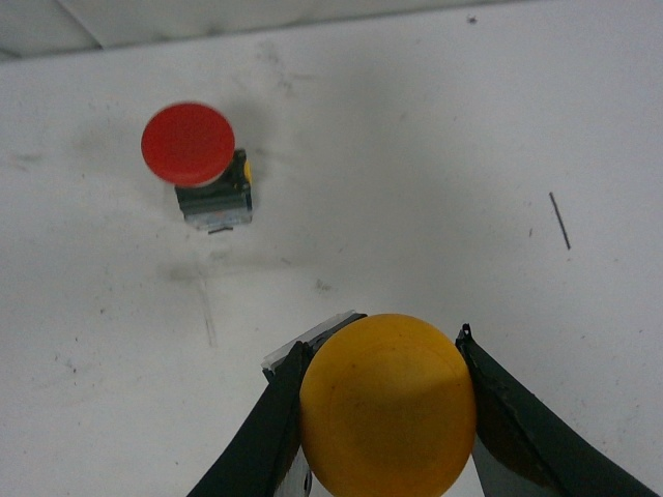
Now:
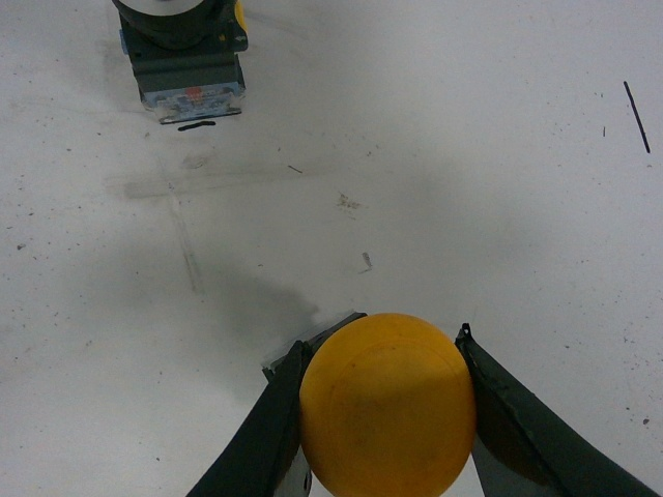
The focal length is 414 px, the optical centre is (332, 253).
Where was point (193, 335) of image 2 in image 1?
[207, 377]
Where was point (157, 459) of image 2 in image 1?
[177, 463]
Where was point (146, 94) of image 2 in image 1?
[187, 216]
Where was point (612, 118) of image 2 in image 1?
[538, 221]
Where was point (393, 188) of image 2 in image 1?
[356, 276]
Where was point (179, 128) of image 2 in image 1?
[209, 232]
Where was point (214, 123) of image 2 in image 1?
[232, 228]
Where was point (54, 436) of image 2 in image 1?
[112, 440]
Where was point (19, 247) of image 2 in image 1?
[101, 311]
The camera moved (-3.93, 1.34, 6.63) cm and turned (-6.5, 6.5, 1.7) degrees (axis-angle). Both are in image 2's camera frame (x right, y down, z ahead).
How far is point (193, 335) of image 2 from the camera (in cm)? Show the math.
Match in image 1: (207, 377)
Lens distortion: small
Corrected for the turn = (207, 377) rotated by (6.5, -6.5, -1.7) degrees = (161, 336)
Disparity in x = 161 - 193 = -32 px
Pixels from centre = 161 - 332 = -171 px
Depth = (focal length × move right - pixels from centre × move ahead) / disparity = (414 × (-3.93) - (-171) × 6.63) / (-32) = (-1627.02 - (-1133.73)) / (-32) = -493.29 / (-32) = 15.4 cm
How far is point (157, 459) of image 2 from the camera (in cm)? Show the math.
Match in image 1: (177, 463)
Lens distortion: small
Corrected for the turn = (177, 463) rotated by (6.5, -6.5, -1.7) degrees = (136, 420)
Disparity in y = 420 - 459 = -39 px
Pixels from centre = 420 - 253 = 167 px
Depth = (focal length × move down - pixels from centre × move ahead) / disparity = (414 × 1.34 - 167 × 6.63) / (-39) = (554.76 - 1107.21) / (-39) = -552.45 / (-39) = 14.2 cm
